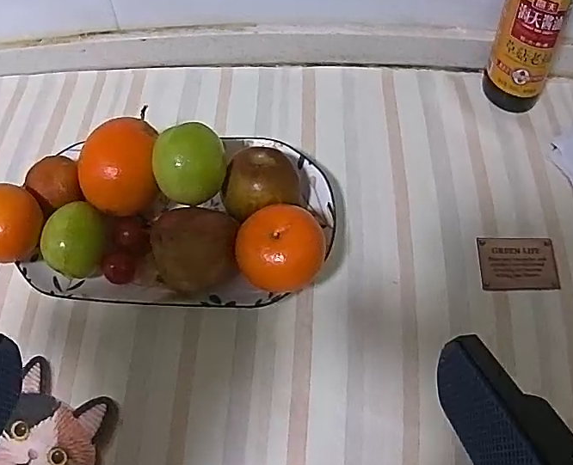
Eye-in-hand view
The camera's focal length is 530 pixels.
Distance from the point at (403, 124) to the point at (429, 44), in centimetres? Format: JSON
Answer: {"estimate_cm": 9.7}
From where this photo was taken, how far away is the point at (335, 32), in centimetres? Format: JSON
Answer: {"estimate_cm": 50.8}
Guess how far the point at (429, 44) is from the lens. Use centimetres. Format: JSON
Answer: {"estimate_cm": 51.4}
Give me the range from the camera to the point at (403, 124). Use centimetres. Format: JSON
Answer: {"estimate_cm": 50.0}
